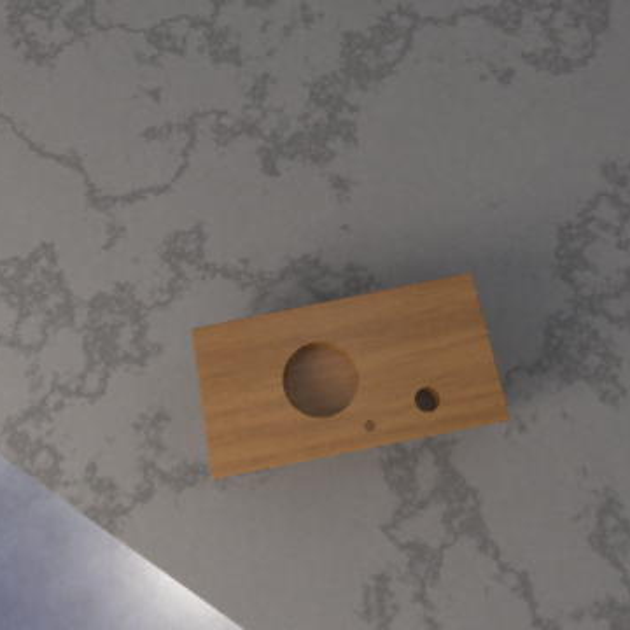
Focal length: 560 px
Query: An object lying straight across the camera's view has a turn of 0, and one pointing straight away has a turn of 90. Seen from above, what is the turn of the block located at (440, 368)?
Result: ~11 deg
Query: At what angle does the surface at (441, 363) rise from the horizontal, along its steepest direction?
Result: ~0 deg
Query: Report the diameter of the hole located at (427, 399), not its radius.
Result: ~1.3 cm
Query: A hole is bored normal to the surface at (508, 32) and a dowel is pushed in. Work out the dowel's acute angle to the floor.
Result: ~90 deg
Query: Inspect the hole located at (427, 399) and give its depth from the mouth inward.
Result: ~1.5 cm
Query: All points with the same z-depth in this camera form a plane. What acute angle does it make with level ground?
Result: ~14 deg
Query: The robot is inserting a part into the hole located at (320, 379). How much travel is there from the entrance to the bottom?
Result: ~1.5 cm
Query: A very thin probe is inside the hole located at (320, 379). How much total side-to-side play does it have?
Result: ~4.1 cm
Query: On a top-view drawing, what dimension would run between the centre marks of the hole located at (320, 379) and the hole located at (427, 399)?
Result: ~5.7 cm
